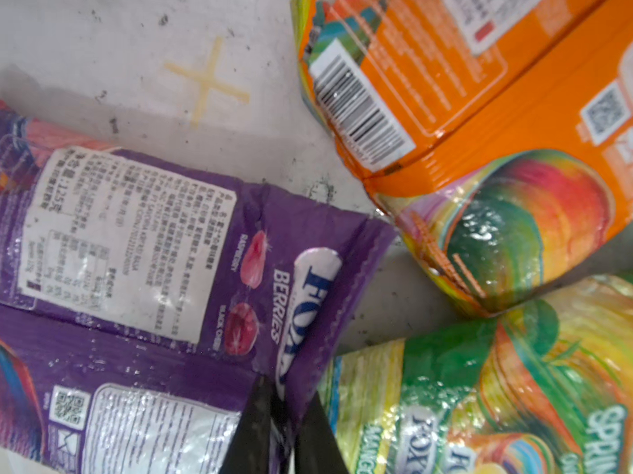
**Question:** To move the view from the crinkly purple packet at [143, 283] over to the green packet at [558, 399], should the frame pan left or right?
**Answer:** right

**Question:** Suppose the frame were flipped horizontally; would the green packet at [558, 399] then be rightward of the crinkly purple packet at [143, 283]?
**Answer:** no

